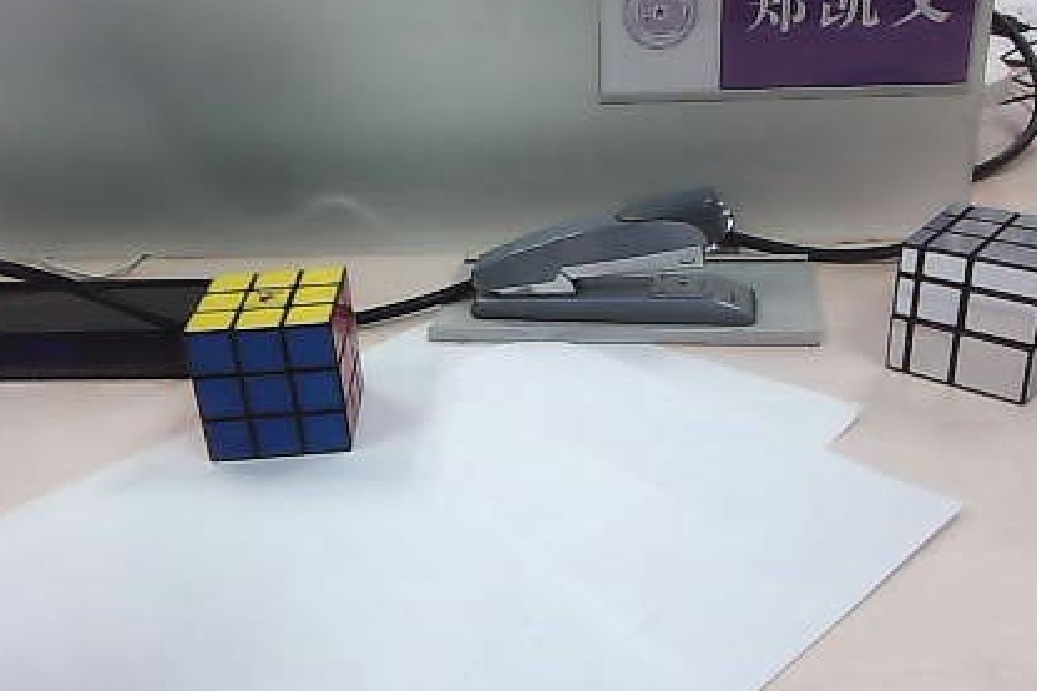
distance camera the grey stapler
Reply in plain English.
Close to 52.6 centimeters.
For a 13 centimeters opening, is the colourful cube near 270,338 narrow enough?
yes
Tell me how far into the scene the colourful cube near 270,338 sits, measured from the camera. Reply in plain English.
The colourful cube near 270,338 sits about 42.8 centimeters away.
